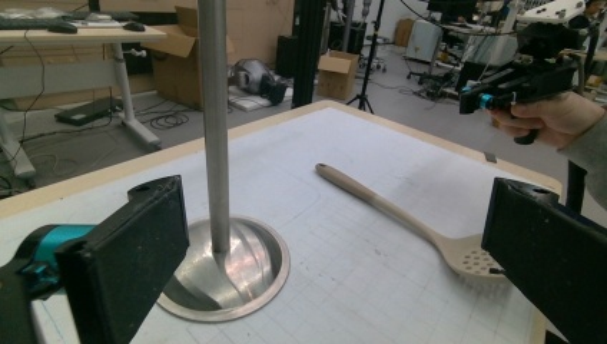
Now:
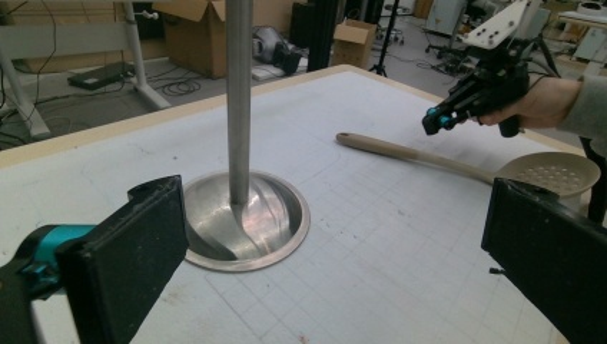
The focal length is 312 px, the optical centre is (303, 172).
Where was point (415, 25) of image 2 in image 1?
[396, 53]
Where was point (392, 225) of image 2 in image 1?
[369, 265]
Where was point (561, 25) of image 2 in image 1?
hidden
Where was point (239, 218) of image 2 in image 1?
[222, 266]
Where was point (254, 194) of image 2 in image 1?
[236, 240]
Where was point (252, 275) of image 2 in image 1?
[233, 325]
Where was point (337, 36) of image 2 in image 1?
[321, 67]
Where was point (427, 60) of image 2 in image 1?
[408, 87]
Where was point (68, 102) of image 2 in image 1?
[54, 138]
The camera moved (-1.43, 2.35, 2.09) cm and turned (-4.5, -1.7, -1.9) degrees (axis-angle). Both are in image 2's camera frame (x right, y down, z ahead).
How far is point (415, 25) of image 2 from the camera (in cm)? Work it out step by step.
In image 1: (396, 53)
Lens distortion: small
With the camera's turn undone = (396, 53) rotated by (4.5, 1.7, 1.9) degrees = (414, 26)
Shift in x = 414 − 415 = -1 px, too small to triangulate
Estimated depth ≈ 461.3 cm
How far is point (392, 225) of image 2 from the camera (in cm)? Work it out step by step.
In image 1: (369, 265)
Lens distortion: small
With the camera's turn undone = (369, 265) rotated by (4.5, 1.7, 1.9) degrees = (375, 242)
Shift in x = 375 − 392 = -17 px
Pixels from centre = 375 − 303 = 72 px
Depth = (focal length × move right − pixels from centre × move ahead) ÷ shift = (312 × (-1.43) − 72 × 2.09) ÷ (-17) = (-446.16 − 150.48) ÷ (-17) = -596.64 ÷ (-17) = 35.1 cm
